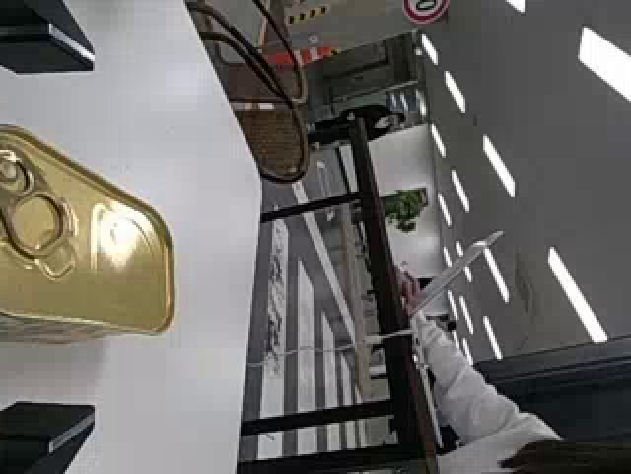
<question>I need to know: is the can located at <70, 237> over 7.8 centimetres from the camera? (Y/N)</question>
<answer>Y</answer>
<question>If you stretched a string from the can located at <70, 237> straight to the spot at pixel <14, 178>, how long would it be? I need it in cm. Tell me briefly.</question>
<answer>roughly 2.5 centimetres</answer>
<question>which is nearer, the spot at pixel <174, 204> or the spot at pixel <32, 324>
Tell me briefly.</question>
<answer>I'd say the spot at pixel <32, 324>.</answer>
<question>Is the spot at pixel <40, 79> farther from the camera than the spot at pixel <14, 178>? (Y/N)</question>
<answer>Y</answer>
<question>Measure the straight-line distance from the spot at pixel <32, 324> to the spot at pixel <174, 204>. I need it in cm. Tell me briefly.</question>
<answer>Around 19.9 centimetres, point to point.</answer>
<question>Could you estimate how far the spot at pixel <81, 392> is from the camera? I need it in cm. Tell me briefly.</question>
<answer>That's 18.8 centimetres.</answer>
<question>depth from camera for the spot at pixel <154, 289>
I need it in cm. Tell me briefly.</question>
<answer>The depth is 17.7 centimetres.</answer>
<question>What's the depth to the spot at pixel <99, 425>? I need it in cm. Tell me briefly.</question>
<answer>19.3 centimetres, roughly.</answer>
